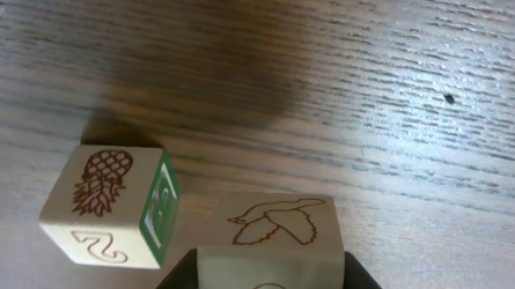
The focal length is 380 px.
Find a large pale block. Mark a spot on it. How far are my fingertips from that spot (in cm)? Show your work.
Where the fingertips would meet: pixel (266, 270), depth ≈ 9.5 cm
Large pale block: pixel (107, 216), depth ≈ 10.8 cm
Forward = object depth - fingertip depth = 10.8 - 9.5 = 1.3 cm
Right of the fingertips ≈ -4.6 cm
Down from the fingertips ≈ -1.1 cm
Total distance = sqrt(forward^2 + right^2 + down^2) = sqrt(1.3^2 + (-4.6)^2 + (-1.1)^2) = 4.9 cm
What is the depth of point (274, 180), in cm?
13.5
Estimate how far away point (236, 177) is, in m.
0.14
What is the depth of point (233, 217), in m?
0.09
